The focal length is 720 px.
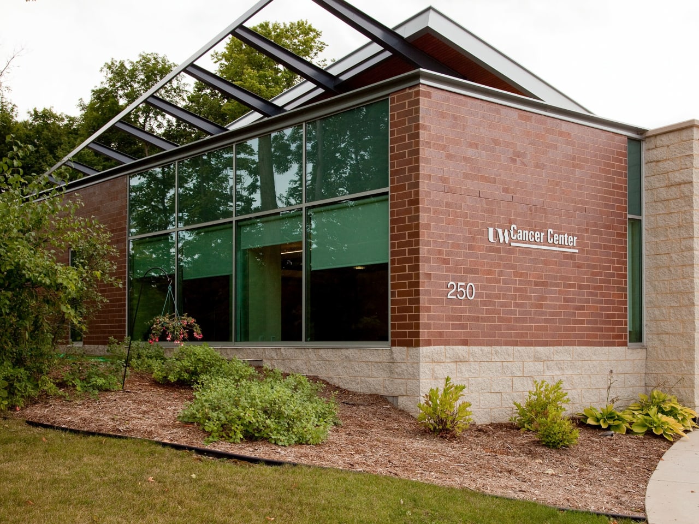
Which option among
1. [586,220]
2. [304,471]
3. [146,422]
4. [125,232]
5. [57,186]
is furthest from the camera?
[125,232]

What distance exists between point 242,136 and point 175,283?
310cm

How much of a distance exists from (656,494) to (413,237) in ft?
13.6

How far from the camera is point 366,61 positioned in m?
11.9

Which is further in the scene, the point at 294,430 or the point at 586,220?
the point at 586,220

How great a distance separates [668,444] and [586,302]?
244 centimetres

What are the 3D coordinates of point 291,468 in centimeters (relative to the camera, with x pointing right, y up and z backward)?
(-51, -181, -634)

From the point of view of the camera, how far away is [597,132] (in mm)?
11298

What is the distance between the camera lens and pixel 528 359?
10.2 meters

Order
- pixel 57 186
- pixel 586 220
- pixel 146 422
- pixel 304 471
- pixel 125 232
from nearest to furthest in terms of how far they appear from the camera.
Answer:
1. pixel 304 471
2. pixel 146 422
3. pixel 57 186
4. pixel 586 220
5. pixel 125 232

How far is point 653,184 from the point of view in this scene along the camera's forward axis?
11544mm

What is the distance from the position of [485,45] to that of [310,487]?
8425 millimetres

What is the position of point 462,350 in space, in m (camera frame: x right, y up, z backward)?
(1.48, -1.16, -9.53)

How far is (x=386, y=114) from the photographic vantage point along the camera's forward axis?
996 centimetres

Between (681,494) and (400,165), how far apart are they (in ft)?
16.7

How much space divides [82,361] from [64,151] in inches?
892

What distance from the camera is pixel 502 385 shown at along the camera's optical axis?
9893 mm

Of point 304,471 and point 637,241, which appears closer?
point 304,471

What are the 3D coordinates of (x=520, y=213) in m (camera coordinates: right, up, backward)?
(2.44, 0.69, -10.33)

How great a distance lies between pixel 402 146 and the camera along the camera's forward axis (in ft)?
31.6

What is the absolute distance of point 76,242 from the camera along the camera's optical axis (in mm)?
10763

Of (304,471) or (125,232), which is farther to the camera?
(125,232)

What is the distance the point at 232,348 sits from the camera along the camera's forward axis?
12.0 meters
